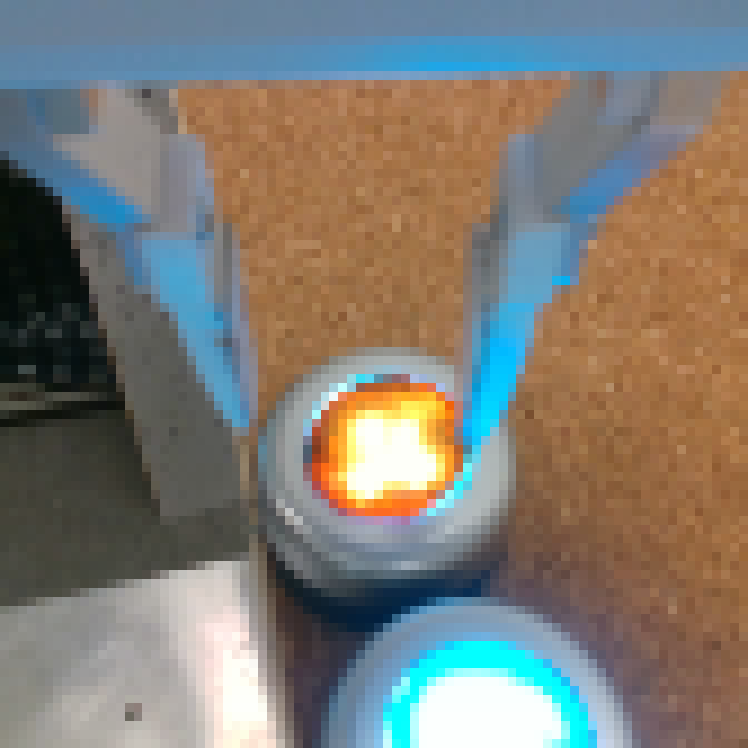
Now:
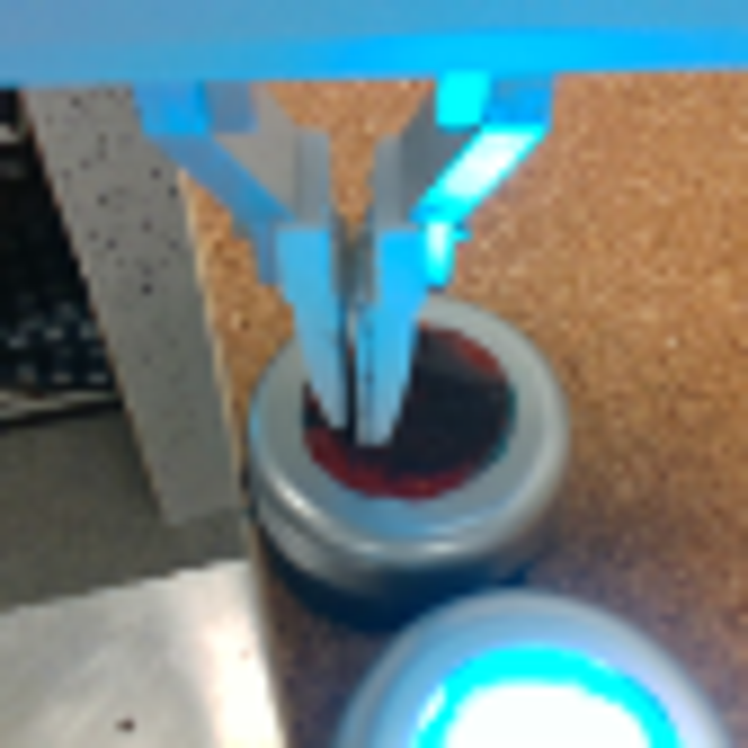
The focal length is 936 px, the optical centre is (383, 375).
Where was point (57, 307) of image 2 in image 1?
[59, 306]
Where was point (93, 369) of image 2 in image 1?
[93, 368]
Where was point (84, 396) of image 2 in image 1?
[84, 394]
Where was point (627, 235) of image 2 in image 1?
[578, 293]
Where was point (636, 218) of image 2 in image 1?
[586, 278]
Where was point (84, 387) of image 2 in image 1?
[84, 386]
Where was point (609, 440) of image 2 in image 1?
[555, 472]
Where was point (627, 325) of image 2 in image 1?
[575, 372]
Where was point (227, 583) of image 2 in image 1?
[227, 582]
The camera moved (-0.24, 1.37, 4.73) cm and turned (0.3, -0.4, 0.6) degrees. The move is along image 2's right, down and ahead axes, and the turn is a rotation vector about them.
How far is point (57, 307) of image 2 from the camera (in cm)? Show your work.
In image 1: (59, 306)
Lens distortion: small
Corrected for the turn = (59, 306) rotated by (-0.3, 0.4, -0.6) degrees = (66, 314)
Disparity in x = 66 − 57 = 9 px, too small to triangulate
Estimated depth ≈ 163.7 cm
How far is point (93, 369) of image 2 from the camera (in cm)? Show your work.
In image 1: (93, 368)
Lens distortion: small
Corrected for the turn = (93, 368) rotated by (-0.3, 0.4, -0.6) degrees = (100, 376)
Disparity in x = 100 − 93 = 7 px, too small to triangulate
Estimated depth ≈ 168.5 cm
